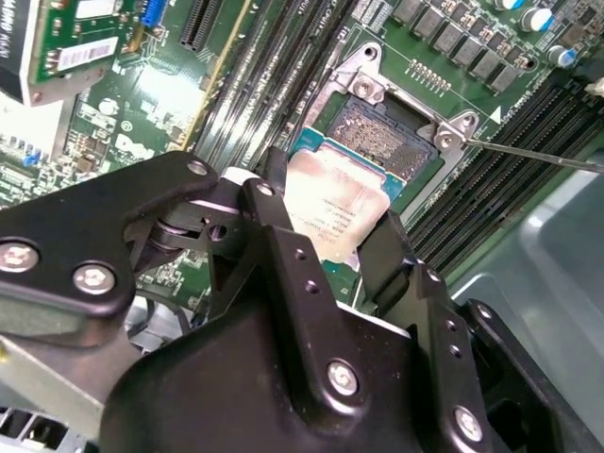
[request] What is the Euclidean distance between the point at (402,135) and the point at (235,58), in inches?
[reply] 3.3 in
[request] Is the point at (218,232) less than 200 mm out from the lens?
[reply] yes
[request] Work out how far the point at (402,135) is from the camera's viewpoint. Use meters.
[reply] 0.176 m
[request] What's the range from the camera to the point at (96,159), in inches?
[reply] 7.6 in
